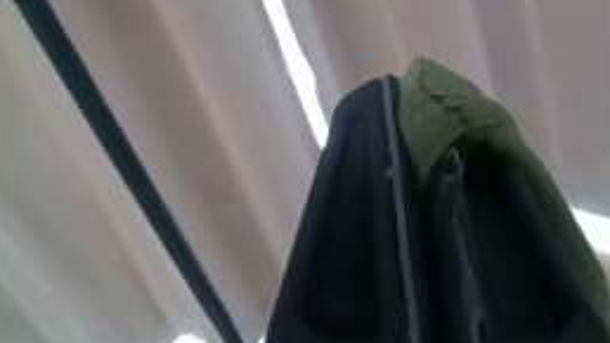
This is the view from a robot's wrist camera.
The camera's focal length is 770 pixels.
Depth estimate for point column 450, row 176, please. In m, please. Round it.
0.09
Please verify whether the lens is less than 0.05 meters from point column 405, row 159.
No
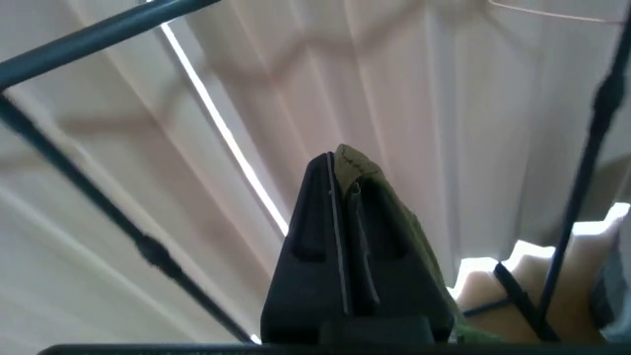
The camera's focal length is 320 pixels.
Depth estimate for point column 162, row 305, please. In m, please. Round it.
0.89
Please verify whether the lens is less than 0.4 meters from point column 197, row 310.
No
